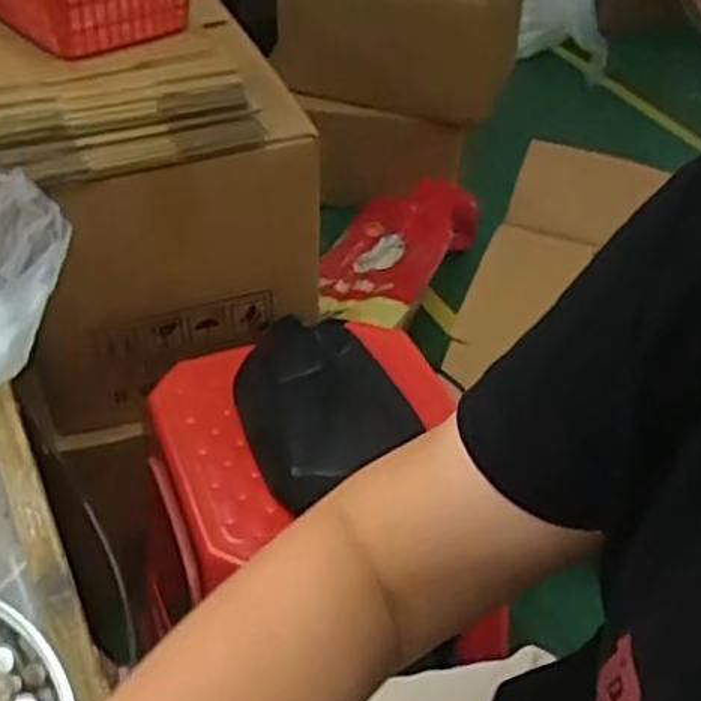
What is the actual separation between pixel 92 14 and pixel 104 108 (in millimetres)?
99

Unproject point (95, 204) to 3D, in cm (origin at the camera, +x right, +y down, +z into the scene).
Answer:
(-23.2, -13.2, 80.5)

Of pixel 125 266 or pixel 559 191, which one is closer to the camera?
pixel 125 266

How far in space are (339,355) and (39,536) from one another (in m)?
0.371

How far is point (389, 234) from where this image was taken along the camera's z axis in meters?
1.686

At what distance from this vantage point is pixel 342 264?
64.30 inches

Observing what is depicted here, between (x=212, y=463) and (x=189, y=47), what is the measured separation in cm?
39.3

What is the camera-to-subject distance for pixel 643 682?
0.271 metres

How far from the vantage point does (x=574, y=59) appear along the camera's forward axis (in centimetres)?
245.7

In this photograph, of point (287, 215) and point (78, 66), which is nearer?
point (78, 66)

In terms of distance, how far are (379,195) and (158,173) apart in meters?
1.062

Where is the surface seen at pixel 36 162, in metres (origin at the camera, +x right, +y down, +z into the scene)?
(-0.267, -0.160, 0.757)

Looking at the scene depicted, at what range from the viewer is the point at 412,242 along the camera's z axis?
163.6cm

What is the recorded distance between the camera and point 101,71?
80.5cm

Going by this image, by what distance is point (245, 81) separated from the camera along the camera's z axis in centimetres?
82.6

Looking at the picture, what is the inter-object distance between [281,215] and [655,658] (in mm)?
711

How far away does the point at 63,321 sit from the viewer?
2.867 feet

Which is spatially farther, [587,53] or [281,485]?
[587,53]

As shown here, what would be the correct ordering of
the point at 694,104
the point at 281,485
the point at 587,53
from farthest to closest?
the point at 587,53
the point at 694,104
the point at 281,485

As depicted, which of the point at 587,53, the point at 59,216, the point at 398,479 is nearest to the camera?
the point at 398,479

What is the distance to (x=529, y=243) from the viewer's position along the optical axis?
1.386m

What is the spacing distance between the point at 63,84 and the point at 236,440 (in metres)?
0.352

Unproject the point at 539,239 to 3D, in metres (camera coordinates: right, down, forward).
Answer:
(0.302, -0.178, 1.395)
